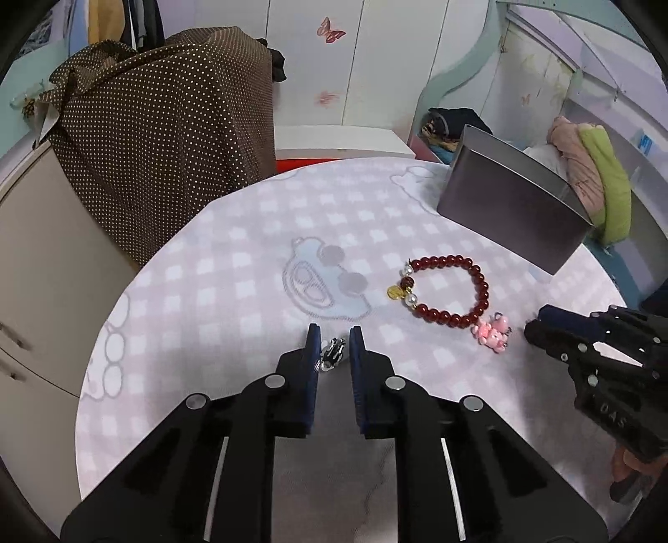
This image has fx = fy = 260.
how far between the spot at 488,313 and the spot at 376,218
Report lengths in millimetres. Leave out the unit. 111
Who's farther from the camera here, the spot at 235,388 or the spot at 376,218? spot at 376,218
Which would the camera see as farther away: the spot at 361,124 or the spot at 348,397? spot at 361,124
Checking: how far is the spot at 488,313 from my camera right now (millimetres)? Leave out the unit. 150
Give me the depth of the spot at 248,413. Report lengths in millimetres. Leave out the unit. 61
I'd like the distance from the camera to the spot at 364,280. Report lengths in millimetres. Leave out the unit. 158
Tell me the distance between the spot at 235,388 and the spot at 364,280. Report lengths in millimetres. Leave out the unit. 98
